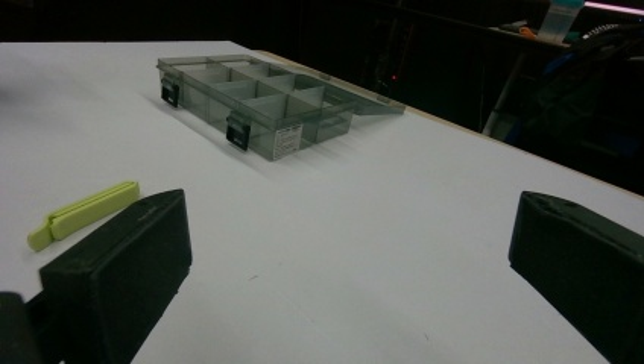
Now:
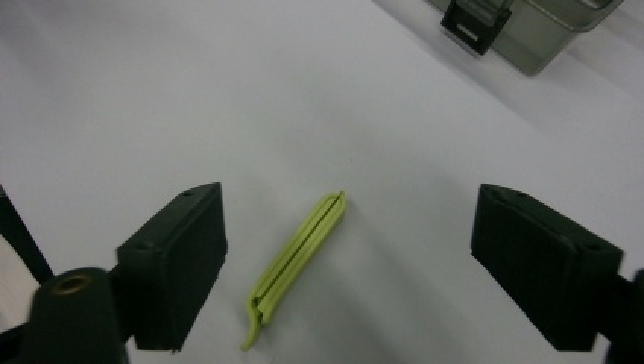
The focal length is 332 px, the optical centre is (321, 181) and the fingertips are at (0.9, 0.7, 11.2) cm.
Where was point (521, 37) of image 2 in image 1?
[265, 145]
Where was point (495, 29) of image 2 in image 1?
[245, 134]
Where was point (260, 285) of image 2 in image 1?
[60, 211]
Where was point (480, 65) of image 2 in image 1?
[245, 156]
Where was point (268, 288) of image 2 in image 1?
[64, 213]
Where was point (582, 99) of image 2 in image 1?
[296, 171]
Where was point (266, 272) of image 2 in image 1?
[68, 205]
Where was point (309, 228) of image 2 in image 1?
[107, 190]
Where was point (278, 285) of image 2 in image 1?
[73, 211]
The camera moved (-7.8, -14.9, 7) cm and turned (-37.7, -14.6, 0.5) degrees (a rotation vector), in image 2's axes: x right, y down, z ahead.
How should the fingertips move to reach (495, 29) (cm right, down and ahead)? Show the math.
In image 1: (245, 134)
Lens distortion: small
With the camera's turn undone = (245, 134) rotated by (37.7, 14.6, -0.5) degrees = (320, -153)
Parallax in y = -153 - 29 = -182 px
Pixels from centre = -153 - 181 = -334 px
Depth = (focal length * move down - pixels from centre * move ahead) / parallax = (332 * (-14.9) - (-334) * 7) / (-182) = (-4946.8 - (-2338)) / (-182) = -2608.8 / (-182) = 14.3 cm
Right of the camera = (x - centre x) * depth / focal length = (495 - 321) * 14.3 / 332 = 7.5 cm
Down from the camera = (y - centre y) * depth / focal length = (29 - 181) * 14.3 / 332 = -6.5 cm
Offset = (right, down, depth) - fingertips = (7.5, -6.5, 14.3) - (0.9, 0.7, 11.2) = (6.6, -7.2, 3.1) cm
If I closed now, would that point be between the fingertips? no
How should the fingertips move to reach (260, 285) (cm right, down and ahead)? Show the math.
In image 1: (60, 211)
Lens distortion: small
With the camera's turn undone = (60, 211) rotated by (37.7, 14.6, -0.5) degrees = (148, -15)
Parallax in y = -15 - 285 = -300 px
Pixels from centre = -15 - 181 = -196 px
Depth = (focal length * move down - pixels from centre * move ahead) / parallax = (332 * (-14.9) - (-196) * 7) / (-300) = (-4946.8 - (-1372)) / (-300) = -3574.8 / (-300) = 11.9 cm
Right of the camera = (x - centre x) * depth / focal length = (260 - 321) * 11.9 / 332 = -2.2 cm
Down from the camera = (y - centre y) * depth / focal length = (285 - 181) * 11.9 / 332 = 3.7 cm
Offset = (right, down, depth) - fingertips = (-2.2, 3.7, 11.9) - (0.9, 0.7, 11.2) = (-3.1, 3.0, 0.7) cm
If I closed now, would that point be between the fingertips? no
